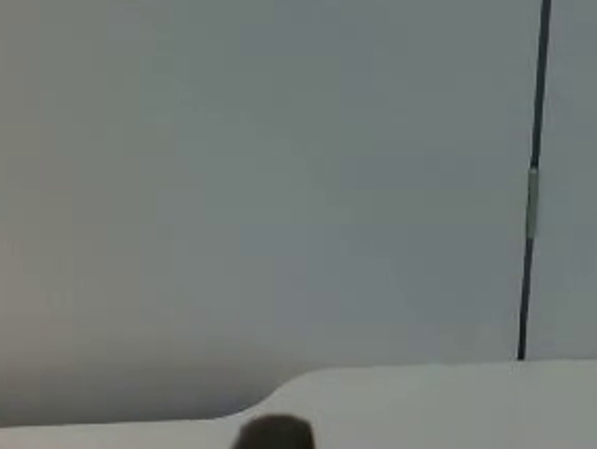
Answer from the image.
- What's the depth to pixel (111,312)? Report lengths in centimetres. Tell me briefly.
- Approximately 64.8 cm.
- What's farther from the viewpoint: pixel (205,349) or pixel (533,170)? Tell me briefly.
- Pixel (205,349) is more distant.
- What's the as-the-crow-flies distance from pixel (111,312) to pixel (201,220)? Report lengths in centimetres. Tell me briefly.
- 8.5 cm or so.
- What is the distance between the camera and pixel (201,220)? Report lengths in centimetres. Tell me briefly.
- Around 59.5 cm.
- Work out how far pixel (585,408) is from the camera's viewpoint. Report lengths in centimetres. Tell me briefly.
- The camera is 64.7 cm from pixel (585,408).
